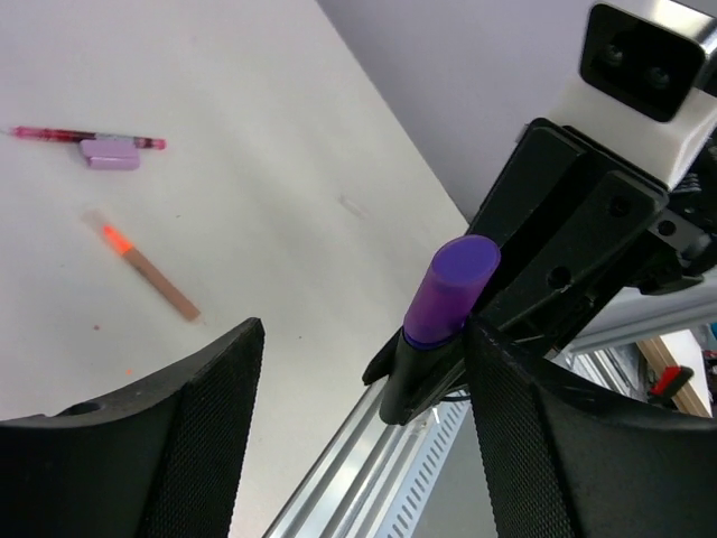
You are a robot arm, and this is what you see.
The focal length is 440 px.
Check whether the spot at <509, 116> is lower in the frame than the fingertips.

Nope

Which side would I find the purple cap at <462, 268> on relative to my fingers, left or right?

Right

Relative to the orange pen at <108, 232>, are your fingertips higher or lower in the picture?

Lower

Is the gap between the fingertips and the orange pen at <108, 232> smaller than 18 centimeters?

Nope

